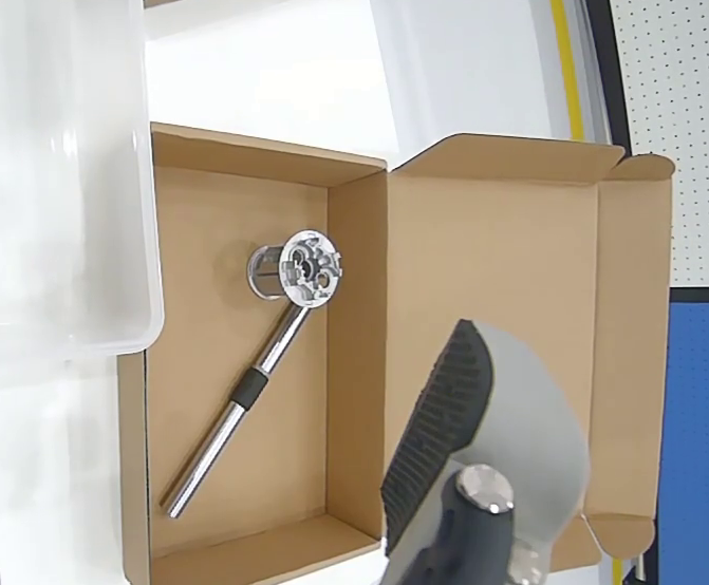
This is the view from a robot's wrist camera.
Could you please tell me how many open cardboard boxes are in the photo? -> There is one open cardboard box.
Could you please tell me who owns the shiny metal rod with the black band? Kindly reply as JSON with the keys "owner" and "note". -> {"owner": null, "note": "Sorry, the photo can't show who owns the rod."}
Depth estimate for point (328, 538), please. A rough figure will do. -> about 43 cm
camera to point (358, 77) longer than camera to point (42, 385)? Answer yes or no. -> yes
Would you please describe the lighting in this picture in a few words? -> Bright, with some overexposed white areas.
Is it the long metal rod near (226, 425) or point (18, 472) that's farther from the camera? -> the long metal rod near (226, 425)
